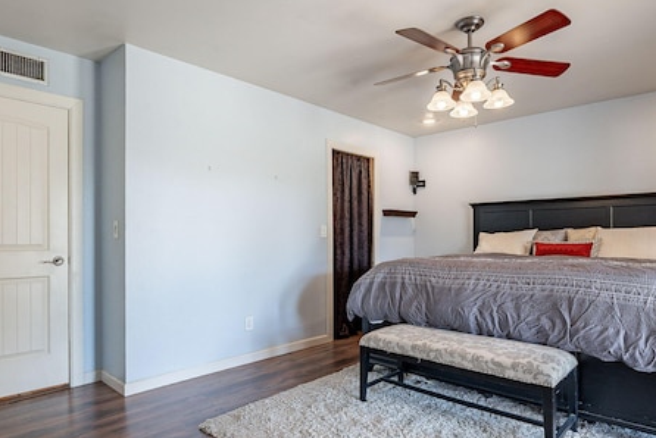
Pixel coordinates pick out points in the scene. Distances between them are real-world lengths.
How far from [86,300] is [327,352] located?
2.08 metres

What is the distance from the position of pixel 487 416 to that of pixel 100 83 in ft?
11.9

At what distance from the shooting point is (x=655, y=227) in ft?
11.6

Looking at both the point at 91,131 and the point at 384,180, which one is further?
the point at 384,180

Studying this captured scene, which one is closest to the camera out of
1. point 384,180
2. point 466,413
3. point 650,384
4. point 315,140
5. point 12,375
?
point 650,384

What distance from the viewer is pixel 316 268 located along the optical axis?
4315 mm

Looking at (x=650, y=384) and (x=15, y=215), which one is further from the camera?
(x=15, y=215)

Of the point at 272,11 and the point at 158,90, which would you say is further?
the point at 158,90

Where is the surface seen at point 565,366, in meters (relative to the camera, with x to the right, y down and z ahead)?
(1.20, 0.75, 1.98)

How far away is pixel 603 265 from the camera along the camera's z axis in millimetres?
2415

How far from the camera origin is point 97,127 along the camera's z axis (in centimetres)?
334

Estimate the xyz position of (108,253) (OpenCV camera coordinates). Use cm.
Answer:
(-165, 27, 320)

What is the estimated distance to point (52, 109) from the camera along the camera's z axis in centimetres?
315

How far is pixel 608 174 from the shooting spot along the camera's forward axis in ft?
13.1

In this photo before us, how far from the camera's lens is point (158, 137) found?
318 centimetres

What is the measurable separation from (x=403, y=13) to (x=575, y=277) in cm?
184

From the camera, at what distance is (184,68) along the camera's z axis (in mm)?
3347

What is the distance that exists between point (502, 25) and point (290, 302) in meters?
2.88

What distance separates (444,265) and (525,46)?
1625mm

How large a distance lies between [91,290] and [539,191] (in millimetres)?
4404

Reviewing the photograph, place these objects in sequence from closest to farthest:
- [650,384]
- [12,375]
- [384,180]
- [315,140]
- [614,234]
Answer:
[650,384] → [12,375] → [614,234] → [315,140] → [384,180]

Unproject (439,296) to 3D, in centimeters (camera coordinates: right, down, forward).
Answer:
(75, 52, 271)

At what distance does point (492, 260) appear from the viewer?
2.88 meters
